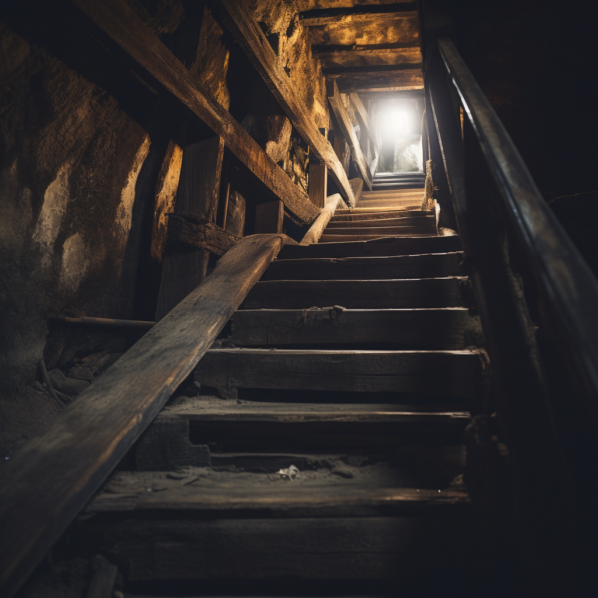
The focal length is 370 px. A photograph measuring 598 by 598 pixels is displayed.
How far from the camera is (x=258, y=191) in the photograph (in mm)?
3994

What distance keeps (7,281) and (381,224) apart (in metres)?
3.64

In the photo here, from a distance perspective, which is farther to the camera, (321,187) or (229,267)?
(321,187)

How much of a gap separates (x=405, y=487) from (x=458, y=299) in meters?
1.04

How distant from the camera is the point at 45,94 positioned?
2006 mm

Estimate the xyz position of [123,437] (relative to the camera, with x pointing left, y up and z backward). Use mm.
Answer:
(517, -408, -1091)

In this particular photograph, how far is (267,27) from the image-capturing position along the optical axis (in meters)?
4.21

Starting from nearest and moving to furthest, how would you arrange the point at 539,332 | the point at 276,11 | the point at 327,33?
the point at 539,332, the point at 276,11, the point at 327,33

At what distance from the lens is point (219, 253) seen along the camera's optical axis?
2.90 metres

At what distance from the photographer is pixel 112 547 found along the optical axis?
3.27 ft

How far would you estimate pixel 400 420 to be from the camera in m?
1.19

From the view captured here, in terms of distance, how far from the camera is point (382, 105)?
1568 cm

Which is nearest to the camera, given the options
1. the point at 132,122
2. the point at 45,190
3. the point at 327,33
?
the point at 45,190

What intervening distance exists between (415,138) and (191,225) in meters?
24.3

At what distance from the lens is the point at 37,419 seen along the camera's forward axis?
1.85 meters

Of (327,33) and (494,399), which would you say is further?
(327,33)

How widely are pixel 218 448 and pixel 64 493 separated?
0.48m

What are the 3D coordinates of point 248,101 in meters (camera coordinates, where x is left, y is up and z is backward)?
(0.54, 2.12, -3.99)

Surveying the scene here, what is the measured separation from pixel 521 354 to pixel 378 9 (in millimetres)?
5972

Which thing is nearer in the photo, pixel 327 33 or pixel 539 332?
pixel 539 332

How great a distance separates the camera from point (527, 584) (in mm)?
845

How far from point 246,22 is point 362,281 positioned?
2971 millimetres

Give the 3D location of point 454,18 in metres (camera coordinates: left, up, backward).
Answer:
(-0.91, 1.65, -2.18)
